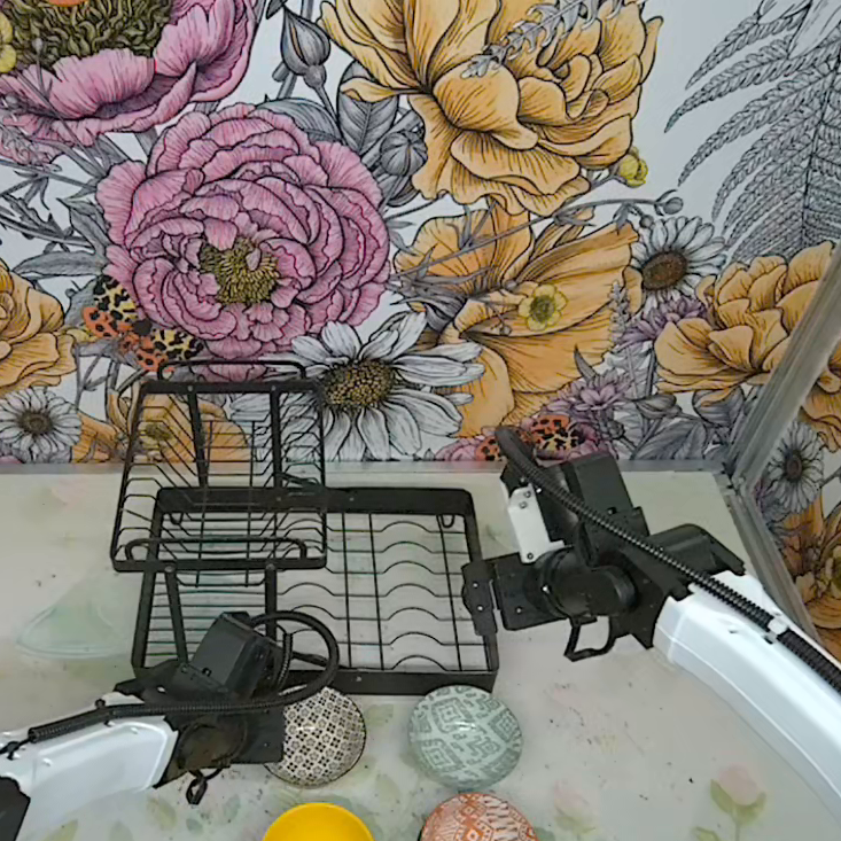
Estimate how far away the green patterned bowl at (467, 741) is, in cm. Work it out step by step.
Edge pixels: (427, 781), (507, 701)
Real size ≈ 12.2 cm
Size in the image = √((507 − 427)² + (781 − 701)²) = 113 px
Focal length ≈ 870 px
Depth = focal length × real size / size in the image = 870 × 12.2 / 113 = 93.9 cm
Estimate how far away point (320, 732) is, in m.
0.956
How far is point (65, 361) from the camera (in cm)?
114.2
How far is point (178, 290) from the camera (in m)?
1.064
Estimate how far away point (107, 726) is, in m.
0.604
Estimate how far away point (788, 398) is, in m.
1.158
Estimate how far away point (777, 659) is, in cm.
51.8
